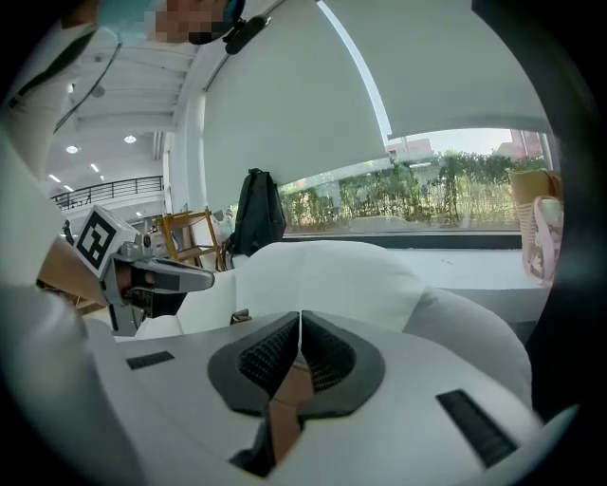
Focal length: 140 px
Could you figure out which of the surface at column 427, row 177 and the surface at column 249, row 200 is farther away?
The surface at column 249, row 200.
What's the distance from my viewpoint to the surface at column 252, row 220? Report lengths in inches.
About 28.6 inches.
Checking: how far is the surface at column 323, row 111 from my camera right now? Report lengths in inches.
About 20.2 inches.
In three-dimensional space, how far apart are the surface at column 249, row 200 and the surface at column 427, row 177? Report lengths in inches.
About 34.5 inches.
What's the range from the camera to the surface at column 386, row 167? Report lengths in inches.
About 21.8 inches.
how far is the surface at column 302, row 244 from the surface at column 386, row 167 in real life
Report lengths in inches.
About 21.2 inches.
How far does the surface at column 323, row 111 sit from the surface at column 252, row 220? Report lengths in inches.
About 24.9 inches.
